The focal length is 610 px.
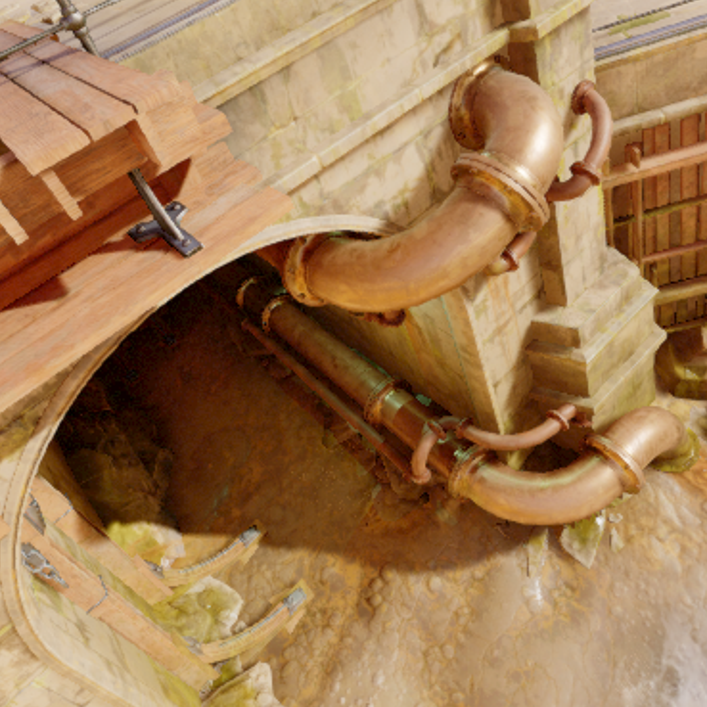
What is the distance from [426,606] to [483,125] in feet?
17.9

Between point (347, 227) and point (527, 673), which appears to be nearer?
point (347, 227)

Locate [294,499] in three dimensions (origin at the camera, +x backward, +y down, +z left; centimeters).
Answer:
(-894, 194, 82)

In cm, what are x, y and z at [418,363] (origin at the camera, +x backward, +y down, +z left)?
(-769, 7, -81)

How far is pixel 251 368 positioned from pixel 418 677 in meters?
5.26

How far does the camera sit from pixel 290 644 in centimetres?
771

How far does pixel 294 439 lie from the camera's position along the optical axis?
943 centimetres

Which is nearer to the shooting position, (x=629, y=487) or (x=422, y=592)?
(x=629, y=487)

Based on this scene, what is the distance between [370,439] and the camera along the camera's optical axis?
7971mm

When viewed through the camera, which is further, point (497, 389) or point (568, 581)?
point (568, 581)

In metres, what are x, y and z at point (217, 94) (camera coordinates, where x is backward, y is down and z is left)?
(-3.24, -1.45, 0.76)

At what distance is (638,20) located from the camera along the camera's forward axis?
18.1ft

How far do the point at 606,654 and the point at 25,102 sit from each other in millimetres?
7130

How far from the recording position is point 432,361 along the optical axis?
728 centimetres

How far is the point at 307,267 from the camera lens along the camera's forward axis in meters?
4.51

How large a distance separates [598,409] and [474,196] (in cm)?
365

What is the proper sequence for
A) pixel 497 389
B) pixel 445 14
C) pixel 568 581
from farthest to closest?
pixel 568 581, pixel 497 389, pixel 445 14

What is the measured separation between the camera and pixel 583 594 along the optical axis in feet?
23.3

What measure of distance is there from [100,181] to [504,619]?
254 inches

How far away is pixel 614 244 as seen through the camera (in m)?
6.85

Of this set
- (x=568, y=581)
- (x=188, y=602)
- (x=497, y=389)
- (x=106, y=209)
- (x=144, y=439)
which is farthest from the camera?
(x=144, y=439)

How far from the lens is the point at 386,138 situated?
13.5 feet

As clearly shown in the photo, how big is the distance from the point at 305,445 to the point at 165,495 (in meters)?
2.18
